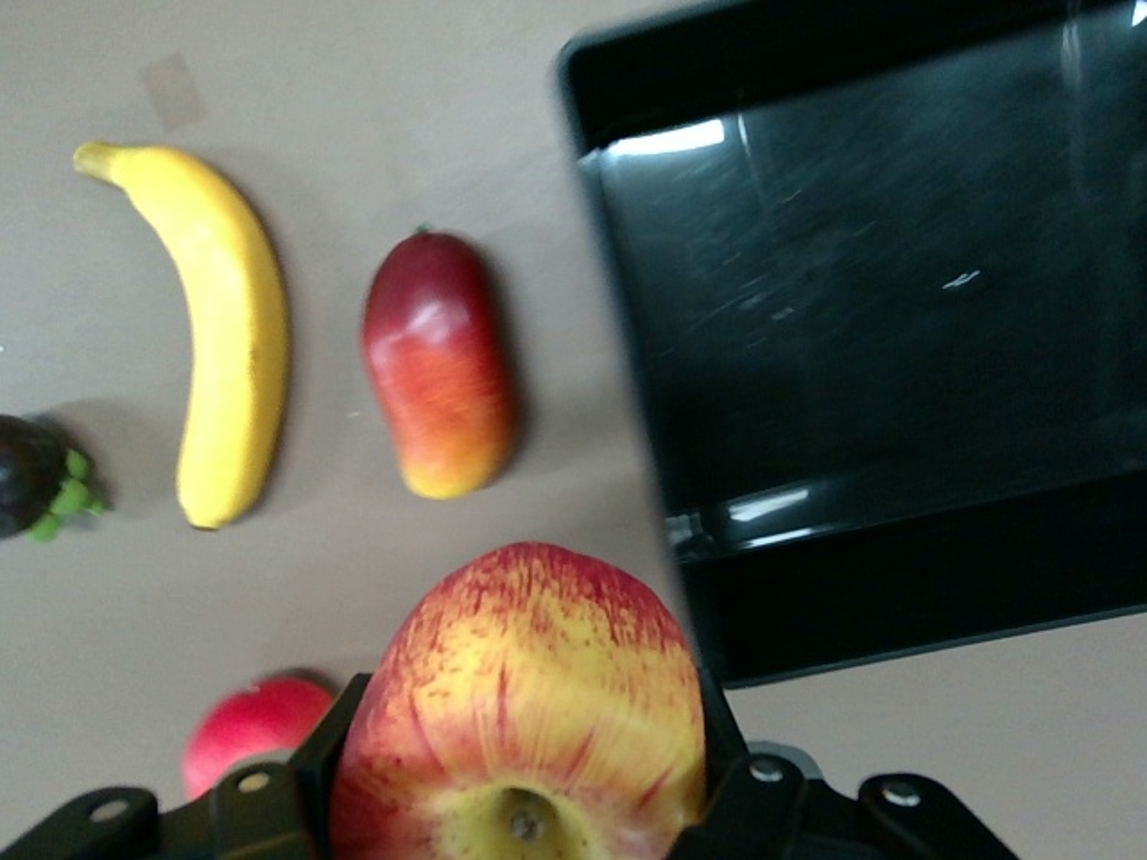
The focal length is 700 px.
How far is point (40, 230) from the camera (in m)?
0.341
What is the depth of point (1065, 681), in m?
0.370
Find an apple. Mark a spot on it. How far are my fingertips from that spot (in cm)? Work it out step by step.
Where the fingertips would meet: pixel (535, 700), depth ≈ 16.4 cm
Apple: pixel (527, 726), depth ≈ 10.8 cm
Forward = object depth - fingertip depth = 10.8 - 16.4 = -5.6 cm
Right of the fingertips ≈ 0.2 cm
Down from the fingertips ≈ -1.7 cm
Distance = √(forward² + right² + down²) = √((-5.6)² + 0.2² + (-1.7)²) = 5.9 cm
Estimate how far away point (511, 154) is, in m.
0.319
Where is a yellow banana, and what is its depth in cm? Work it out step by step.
Position in the image: (208, 228)
Edges: (154, 146), (261, 486)
Apparent span = √((261 - 154)² + (486 - 146)²) = 356 px
Actual span ≈ 16.5 cm
Distance from the camera = focal length · actual span / apparent span = 700 · 16.5 / 356 = 32.4 cm
